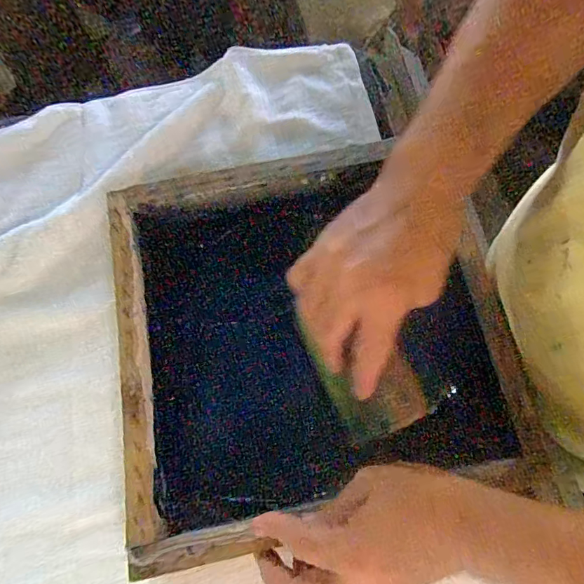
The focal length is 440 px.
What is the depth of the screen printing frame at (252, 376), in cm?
39.7
